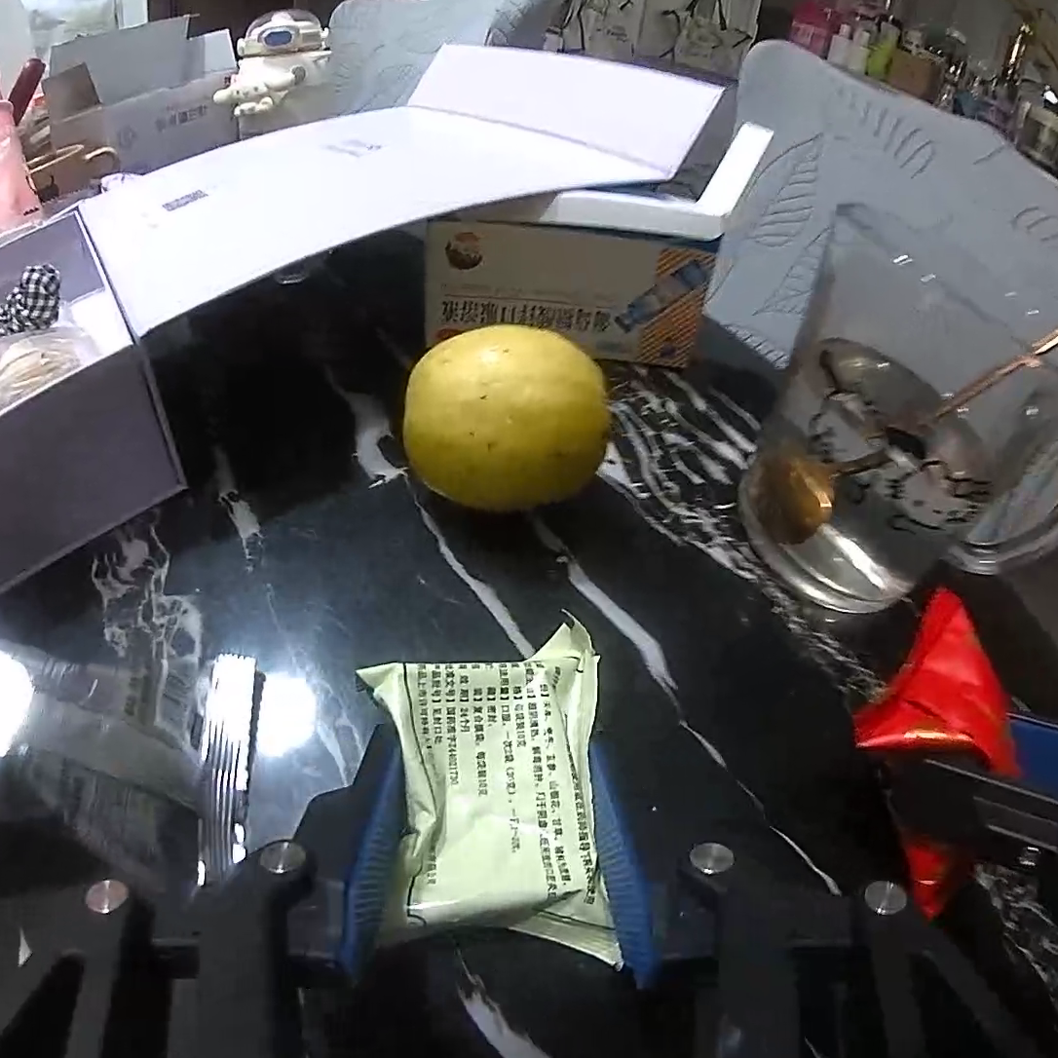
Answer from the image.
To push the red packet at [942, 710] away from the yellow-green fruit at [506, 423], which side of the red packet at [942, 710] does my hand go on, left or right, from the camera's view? left
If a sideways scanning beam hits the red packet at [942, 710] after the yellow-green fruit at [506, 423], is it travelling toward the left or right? right
